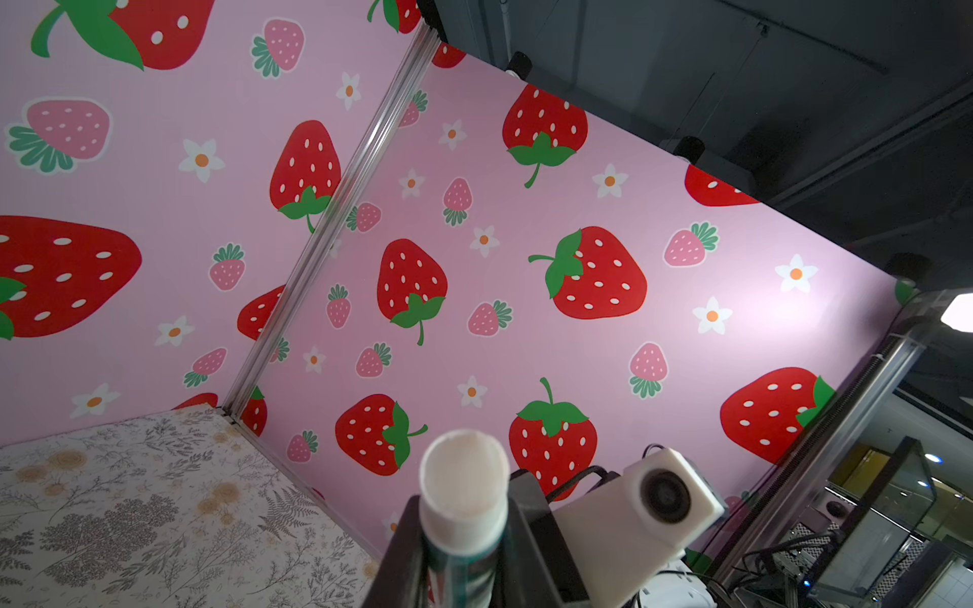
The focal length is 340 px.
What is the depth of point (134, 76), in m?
0.43
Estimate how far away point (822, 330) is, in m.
0.57
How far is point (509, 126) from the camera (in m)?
0.70
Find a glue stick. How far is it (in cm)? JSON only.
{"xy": [464, 469], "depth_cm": 6.4}
